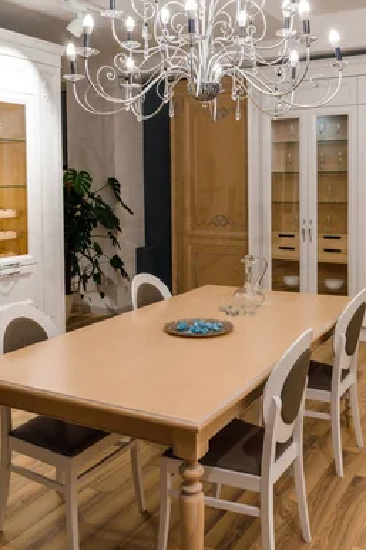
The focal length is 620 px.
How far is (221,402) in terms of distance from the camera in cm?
190

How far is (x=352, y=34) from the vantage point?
4695mm

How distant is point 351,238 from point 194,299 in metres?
2.12

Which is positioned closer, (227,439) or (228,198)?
(227,439)

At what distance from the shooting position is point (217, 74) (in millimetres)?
2744

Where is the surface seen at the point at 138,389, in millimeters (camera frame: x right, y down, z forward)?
(-142, 368, 2030)

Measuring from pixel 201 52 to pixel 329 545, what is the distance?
2.09m

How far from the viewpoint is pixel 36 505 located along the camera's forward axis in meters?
2.78

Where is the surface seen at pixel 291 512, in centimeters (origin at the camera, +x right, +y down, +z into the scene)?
(46, 99, 266)

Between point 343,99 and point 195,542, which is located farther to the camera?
point 343,99

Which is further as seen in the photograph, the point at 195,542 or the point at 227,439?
the point at 227,439

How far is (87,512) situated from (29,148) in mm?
2607

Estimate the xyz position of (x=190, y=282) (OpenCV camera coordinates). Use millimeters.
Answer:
(69, 71, 5949)

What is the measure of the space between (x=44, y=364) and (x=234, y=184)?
11.8ft

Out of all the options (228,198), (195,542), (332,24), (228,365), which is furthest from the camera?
(228,198)

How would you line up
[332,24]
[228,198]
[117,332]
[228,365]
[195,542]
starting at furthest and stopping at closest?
[228,198]
[332,24]
[117,332]
[228,365]
[195,542]

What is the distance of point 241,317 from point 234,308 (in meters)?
0.11

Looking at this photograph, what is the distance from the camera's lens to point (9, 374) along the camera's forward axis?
220cm

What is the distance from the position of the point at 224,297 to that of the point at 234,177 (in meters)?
2.25

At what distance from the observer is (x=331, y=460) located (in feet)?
10.3

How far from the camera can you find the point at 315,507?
2696 millimetres

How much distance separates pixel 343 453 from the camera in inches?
126

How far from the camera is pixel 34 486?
296cm
